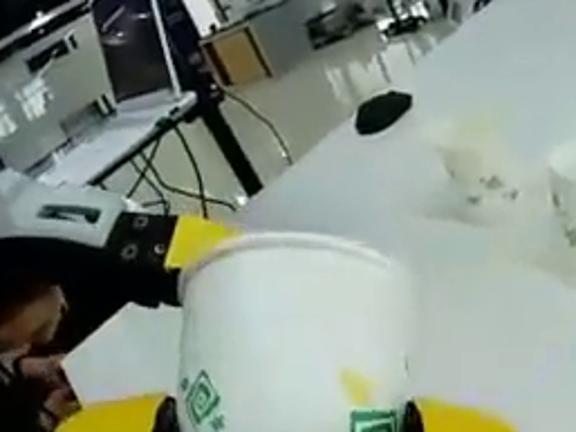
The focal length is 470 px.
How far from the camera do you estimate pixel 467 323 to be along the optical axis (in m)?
0.307

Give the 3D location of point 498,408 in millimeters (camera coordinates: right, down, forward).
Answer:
(122, 115, 241)

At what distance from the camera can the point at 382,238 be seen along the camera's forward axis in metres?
0.441

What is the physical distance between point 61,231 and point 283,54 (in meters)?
5.121

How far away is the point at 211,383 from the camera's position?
0.097 metres

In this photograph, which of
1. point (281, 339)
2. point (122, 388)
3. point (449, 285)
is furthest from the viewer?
point (122, 388)

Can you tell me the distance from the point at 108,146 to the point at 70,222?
556 millimetres

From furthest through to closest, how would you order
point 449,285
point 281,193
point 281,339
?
point 281,193 → point 449,285 → point 281,339

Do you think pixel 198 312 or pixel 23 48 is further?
pixel 23 48

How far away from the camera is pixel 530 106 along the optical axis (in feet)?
1.672

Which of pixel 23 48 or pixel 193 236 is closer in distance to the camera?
pixel 193 236

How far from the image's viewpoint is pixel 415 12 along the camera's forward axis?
4.554 m

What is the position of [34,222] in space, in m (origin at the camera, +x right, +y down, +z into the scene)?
(-0.091, 0.004, 0.153)

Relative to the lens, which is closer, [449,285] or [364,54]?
[449,285]

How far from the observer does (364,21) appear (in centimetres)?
504.3

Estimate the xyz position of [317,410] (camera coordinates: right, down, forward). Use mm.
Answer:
(6, 40, 92)

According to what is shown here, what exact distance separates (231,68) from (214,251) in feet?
17.792

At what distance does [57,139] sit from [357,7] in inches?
156.97

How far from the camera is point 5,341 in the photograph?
17.7 cm

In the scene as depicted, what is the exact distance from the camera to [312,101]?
12.467ft

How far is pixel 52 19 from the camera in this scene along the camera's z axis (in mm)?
5028

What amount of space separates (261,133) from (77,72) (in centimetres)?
308.8

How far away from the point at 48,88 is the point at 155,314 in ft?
18.806
